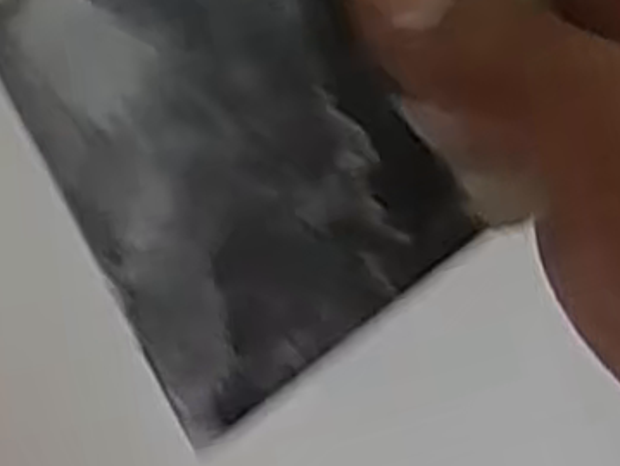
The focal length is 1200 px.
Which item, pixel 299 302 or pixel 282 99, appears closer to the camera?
pixel 282 99

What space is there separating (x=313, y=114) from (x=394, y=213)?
28mm

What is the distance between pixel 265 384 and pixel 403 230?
45 millimetres

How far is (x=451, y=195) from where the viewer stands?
0.237 meters

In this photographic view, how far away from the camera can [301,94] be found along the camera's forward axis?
0.220 metres

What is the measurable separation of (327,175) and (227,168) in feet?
0.064

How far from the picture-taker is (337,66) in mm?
218

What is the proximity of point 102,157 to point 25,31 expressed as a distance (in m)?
0.028

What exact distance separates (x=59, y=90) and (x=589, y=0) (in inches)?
3.73

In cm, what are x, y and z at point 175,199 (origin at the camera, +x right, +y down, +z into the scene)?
(-2.6, -0.6, 22.6)

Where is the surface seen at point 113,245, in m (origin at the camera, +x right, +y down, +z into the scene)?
(-0.038, 0.003, 0.228)

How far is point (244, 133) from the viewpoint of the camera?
22.2cm

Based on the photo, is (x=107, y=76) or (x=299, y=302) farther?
(x=299, y=302)

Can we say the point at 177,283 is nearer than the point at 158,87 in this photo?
No

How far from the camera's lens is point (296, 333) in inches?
9.76

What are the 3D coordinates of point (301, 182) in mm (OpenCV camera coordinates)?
(-2, -10, 230)

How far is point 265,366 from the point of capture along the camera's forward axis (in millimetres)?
250

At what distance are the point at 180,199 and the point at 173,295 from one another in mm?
21

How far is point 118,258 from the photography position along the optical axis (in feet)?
0.754

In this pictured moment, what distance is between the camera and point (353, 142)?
22.7cm

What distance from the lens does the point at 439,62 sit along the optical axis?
0.205 m
